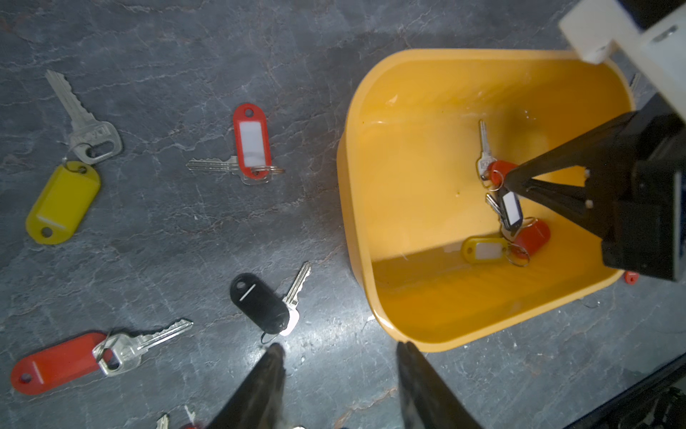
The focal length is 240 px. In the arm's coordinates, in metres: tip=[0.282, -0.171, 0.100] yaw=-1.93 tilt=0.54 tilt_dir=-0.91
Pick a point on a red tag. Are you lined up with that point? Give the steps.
Red tag: at (251, 133)
Going straight down, the gripper lands at: (304, 284)
Gap right in the picture ≈ -0.038 m
Gap up in the picture ≈ 0.104 m
Picture right, in the arm's axes = (cos(yaw), sin(yaw)) = (cos(-1.93), sin(-1.93)) = (-0.352, -0.936)
Picture up, in the arm's axes = (-sin(yaw), cos(yaw)) = (0.936, -0.352)
Move = gap right × picture right + gap up × picture up = -0.038 × (-0.352, -0.936) + 0.104 × (0.936, -0.352) = (0.111, -0.001) m
Target = tip + move = (0.282, -0.171) + (0.111, -0.001) = (0.393, -0.172) m
Distance to move = √(0.111² + (-0.001)²) = 0.111 m
Lined up (within 0.02 m)? 0.111 ≥ 0.02, so no
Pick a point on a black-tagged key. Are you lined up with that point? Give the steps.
Black-tagged key: at (253, 297)
Going straight down, the gripper lands at: (304, 284)
Gap right in the picture ≈ -0.037 m
Gap up in the picture ≈ -0.004 m
Picture right, in the arm's axes = (cos(yaw), sin(yaw)) = (cos(-1.93), sin(-1.93)) = (-0.352, -0.936)
Picture up, in the arm's axes = (-sin(yaw), cos(yaw)) = (0.936, -0.352)
Move = gap right × picture right + gap up × picture up = -0.037 × (-0.352, -0.936) + (-0.004) × (0.936, -0.352) = (0.009, 0.036) m
Target = tip + move = (0.282, -0.171) + (0.009, 0.036) = (0.291, -0.135) m
Distance to move = √(0.009² + 0.036²) = 0.037 m
Lined up (within 0.02 m)? 0.037 ≥ 0.02, so no
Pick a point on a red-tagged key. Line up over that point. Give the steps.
Red-tagged key: at (58, 367)
Going straight down, the gripper lands at: (304, 284)
Gap right in the picture ≈ -0.147 m
Gap up in the picture ≈ -0.034 m
Picture right, in the arm's axes = (cos(yaw), sin(yaw)) = (cos(-1.93), sin(-1.93)) = (-0.352, -0.936)
Picture up, in the arm's axes = (-sin(yaw), cos(yaw)) = (0.936, -0.352)
Move = gap right × picture right + gap up × picture up = -0.147 × (-0.352, -0.936) + (-0.034) × (0.936, -0.352) = (0.020, 0.150) m
Target = tip + move = (0.282, -0.171) + (0.020, 0.150) = (0.302, -0.021) m
Distance to move = √(0.020² + 0.150²) = 0.151 m
Lined up before the move (within 0.02 m)? 0.151 ≥ 0.02, so no
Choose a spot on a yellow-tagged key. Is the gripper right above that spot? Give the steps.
Yellow-tagged key: at (482, 249)
Going straight down, the gripper lands at: (304, 284)
Gap right in the picture ≈ 0.163 m
Gap up in the picture ≈ 0.020 m
Picture right, in the arm's axes = (cos(yaw), sin(yaw)) = (cos(-1.93), sin(-1.93)) = (-0.352, -0.936)
Picture up, in the arm's axes = (-sin(yaw), cos(yaw)) = (0.936, -0.352)
Move = gap right × picture right + gap up × picture up = 0.163 × (-0.352, -0.936) + 0.020 × (0.936, -0.352) = (-0.039, -0.160) m
Target = tip + move = (0.282, -0.171) + (-0.039, -0.160) = (0.243, -0.331) m
Distance to move = √((-0.039)² + (-0.160)²) = 0.165 m
Lined up (within 0.02 m)? 0.165 ≥ 0.02, so no
